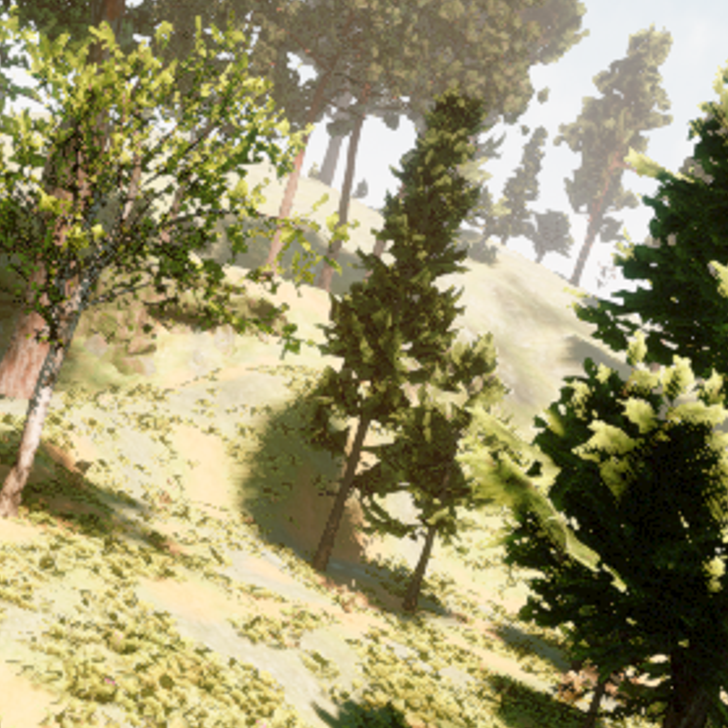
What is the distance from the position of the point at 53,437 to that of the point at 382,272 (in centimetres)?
1120

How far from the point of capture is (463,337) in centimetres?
7258

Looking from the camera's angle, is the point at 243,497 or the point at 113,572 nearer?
the point at 113,572

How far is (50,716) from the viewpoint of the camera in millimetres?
11179

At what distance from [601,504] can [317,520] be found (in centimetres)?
2430

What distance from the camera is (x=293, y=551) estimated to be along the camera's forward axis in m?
28.5

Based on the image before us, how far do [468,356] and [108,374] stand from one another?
19938mm

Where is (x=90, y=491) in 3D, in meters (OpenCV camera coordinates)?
(-7.88, 3.65, 23.38)

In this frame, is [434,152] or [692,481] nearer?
[692,481]

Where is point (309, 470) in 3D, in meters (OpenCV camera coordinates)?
(-2.20, 4.08, 31.83)

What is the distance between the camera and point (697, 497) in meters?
7.43

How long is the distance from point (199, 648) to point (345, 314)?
1459 centimetres

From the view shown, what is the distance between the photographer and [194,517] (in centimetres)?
2601

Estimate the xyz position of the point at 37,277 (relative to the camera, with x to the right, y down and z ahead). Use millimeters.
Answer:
(-11427, -2994, 28334)

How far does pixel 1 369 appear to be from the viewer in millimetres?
28197

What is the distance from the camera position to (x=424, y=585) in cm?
3008

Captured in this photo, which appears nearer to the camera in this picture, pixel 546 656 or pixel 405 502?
pixel 546 656

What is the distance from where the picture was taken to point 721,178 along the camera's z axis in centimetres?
992

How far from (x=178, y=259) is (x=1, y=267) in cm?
2346

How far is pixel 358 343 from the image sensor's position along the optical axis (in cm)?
2673

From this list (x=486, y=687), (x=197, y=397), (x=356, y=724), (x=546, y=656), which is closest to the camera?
(x=356, y=724)

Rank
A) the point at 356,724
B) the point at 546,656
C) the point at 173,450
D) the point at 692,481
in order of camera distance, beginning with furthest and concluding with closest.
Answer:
the point at 173,450, the point at 546,656, the point at 356,724, the point at 692,481

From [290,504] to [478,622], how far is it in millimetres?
7698
